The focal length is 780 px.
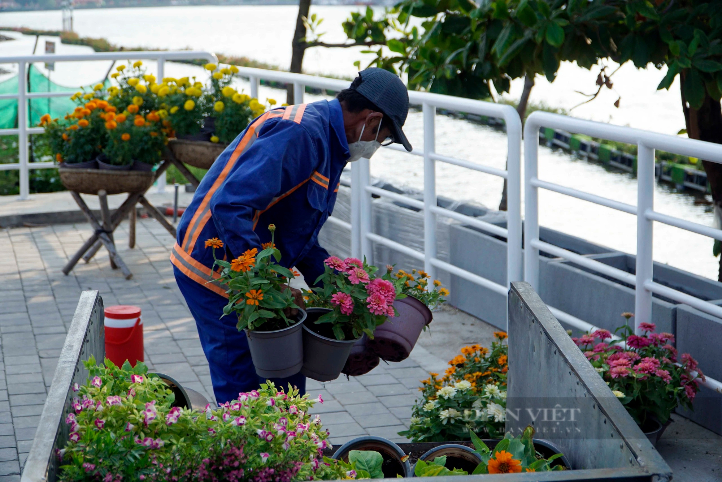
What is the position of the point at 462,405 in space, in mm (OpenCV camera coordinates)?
(421, 679, 3209)

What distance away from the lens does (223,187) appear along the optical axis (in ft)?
7.97

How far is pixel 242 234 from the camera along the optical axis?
2365mm

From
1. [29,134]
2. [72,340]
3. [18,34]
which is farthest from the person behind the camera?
[18,34]

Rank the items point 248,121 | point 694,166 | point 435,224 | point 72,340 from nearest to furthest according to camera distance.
point 72,340 < point 435,224 < point 248,121 < point 694,166

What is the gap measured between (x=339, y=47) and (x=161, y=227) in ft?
8.16

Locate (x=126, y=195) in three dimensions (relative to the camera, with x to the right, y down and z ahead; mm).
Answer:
(-2658, -514, 8820)

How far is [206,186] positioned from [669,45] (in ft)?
8.53

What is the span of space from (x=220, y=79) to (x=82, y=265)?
191 cm

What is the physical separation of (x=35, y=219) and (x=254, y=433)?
671cm

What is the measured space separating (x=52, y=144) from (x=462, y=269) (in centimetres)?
332

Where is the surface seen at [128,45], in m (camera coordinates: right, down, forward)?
(-12.36, -10.39, 41.28)

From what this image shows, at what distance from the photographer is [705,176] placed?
1212cm

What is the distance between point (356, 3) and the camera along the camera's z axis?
81.1 ft

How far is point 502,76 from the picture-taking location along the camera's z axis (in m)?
5.04

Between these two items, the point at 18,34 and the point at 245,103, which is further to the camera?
the point at 18,34

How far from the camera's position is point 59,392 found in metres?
1.62

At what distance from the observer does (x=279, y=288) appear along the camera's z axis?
225cm

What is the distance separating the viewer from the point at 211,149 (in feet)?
19.5

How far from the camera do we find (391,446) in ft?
7.03

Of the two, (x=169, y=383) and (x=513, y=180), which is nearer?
(x=169, y=383)

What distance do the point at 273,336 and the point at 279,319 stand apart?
8cm

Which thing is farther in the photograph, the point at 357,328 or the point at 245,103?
the point at 245,103
